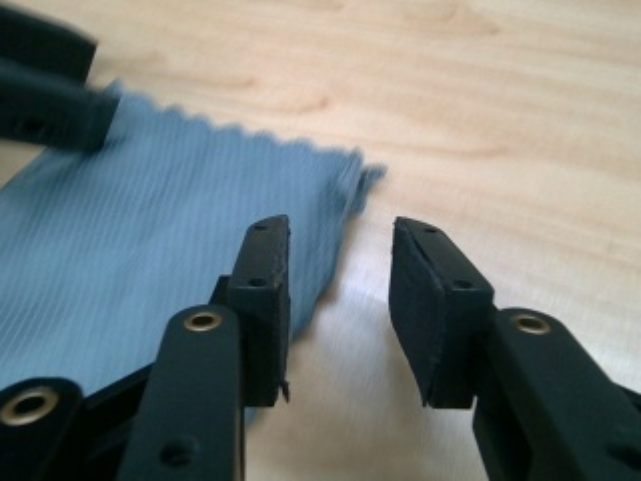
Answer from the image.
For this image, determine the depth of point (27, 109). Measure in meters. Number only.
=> 0.135
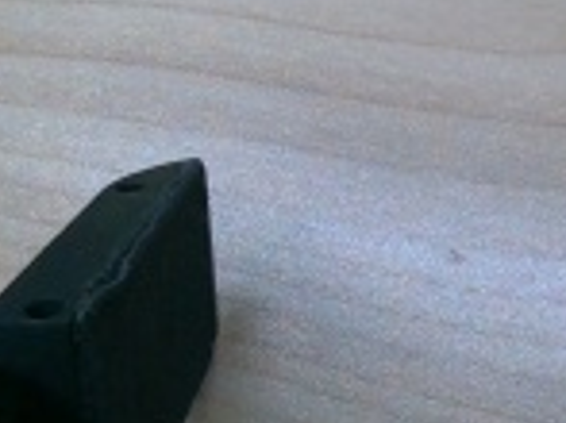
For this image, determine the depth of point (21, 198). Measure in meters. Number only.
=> 0.121
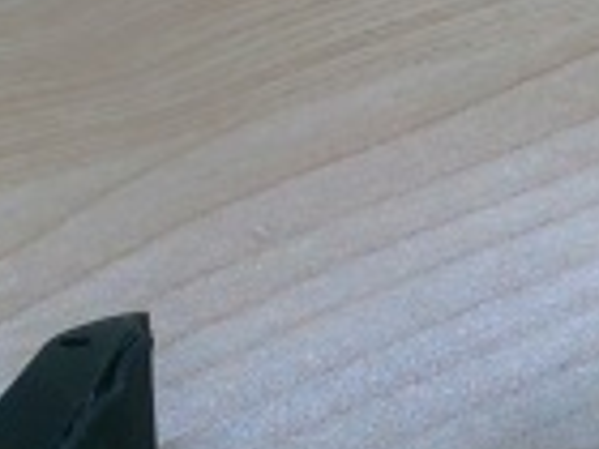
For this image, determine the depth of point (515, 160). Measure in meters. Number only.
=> 0.139
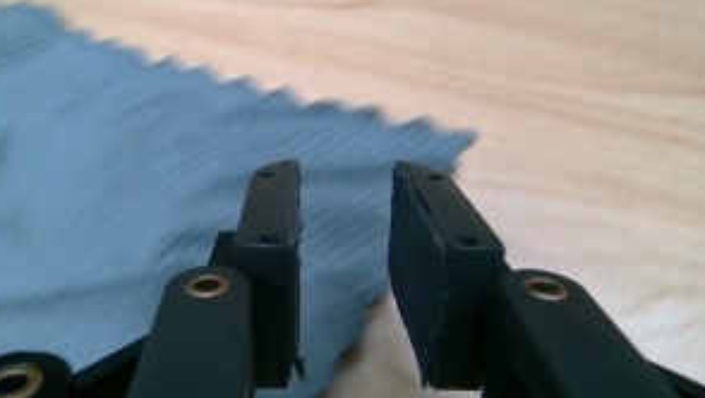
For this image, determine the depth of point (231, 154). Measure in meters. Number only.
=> 0.150
